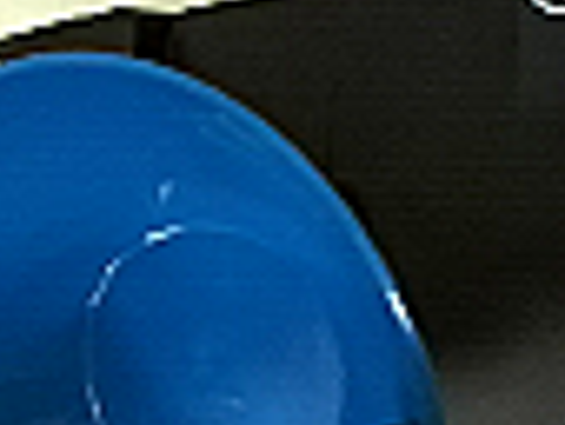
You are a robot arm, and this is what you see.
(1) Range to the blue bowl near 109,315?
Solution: Roughly 7.6 inches.
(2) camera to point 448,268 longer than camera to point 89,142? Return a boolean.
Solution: True
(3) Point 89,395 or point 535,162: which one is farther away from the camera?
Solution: It's point 535,162.
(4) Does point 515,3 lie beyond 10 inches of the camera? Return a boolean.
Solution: True
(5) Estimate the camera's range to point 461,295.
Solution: Approximately 15.7 inches.
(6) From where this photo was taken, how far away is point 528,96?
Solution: Its depth is about 15.9 inches.
